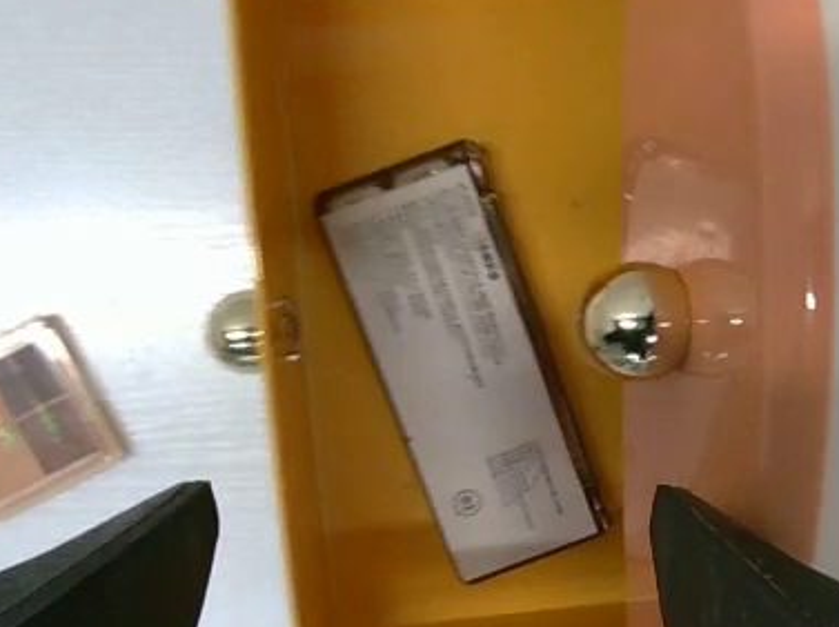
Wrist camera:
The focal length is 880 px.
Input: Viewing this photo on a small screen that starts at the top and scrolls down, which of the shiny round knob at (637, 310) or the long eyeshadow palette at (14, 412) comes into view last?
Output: the long eyeshadow palette
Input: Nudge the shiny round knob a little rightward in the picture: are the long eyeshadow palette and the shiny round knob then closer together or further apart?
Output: further apart
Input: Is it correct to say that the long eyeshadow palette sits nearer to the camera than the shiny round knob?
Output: no
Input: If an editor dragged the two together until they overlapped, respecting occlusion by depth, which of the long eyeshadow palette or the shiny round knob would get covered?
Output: the long eyeshadow palette
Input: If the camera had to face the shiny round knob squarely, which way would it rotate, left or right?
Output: right
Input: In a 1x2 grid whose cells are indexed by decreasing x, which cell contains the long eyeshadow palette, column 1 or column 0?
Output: column 1
